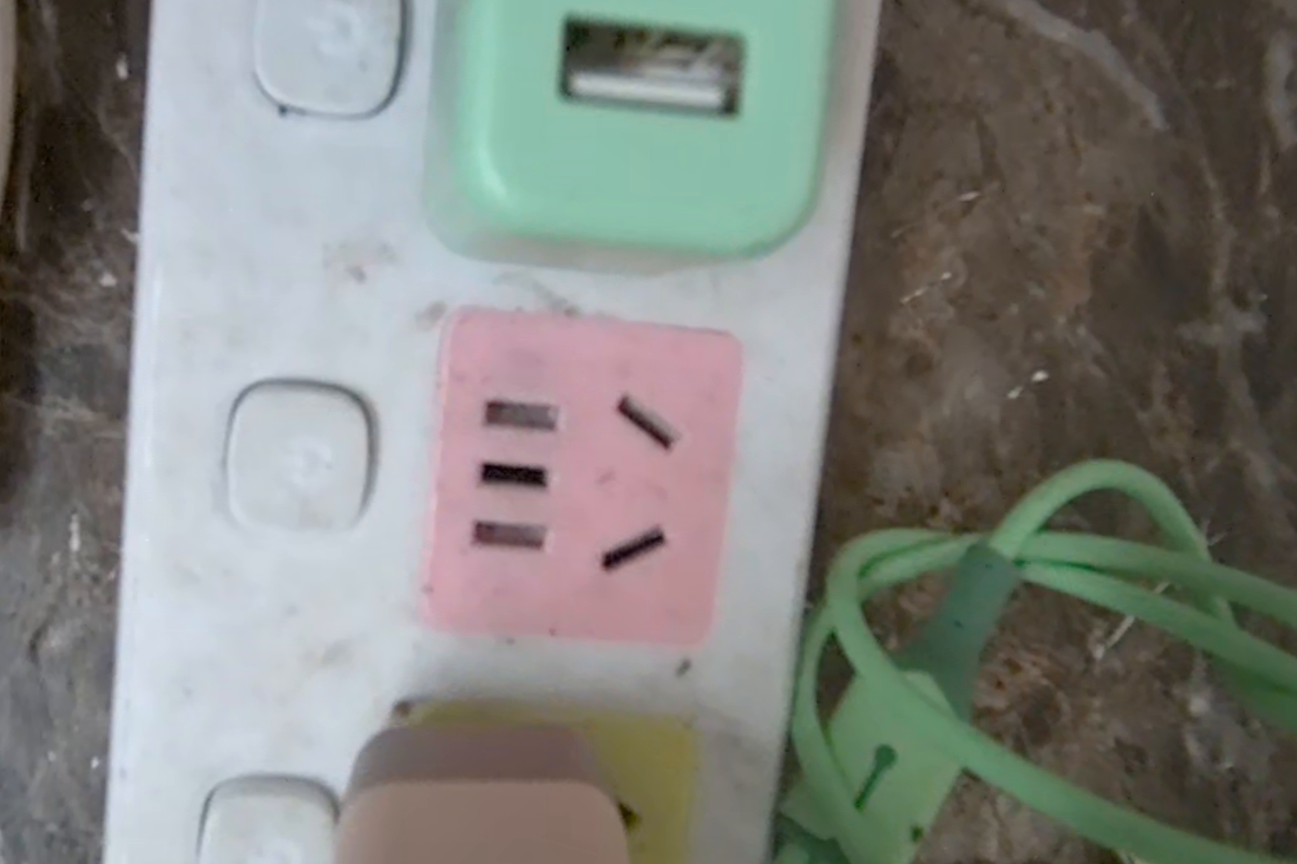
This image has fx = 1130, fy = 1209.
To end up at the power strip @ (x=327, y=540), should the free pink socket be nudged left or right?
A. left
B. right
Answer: A
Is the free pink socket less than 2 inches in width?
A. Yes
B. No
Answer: A
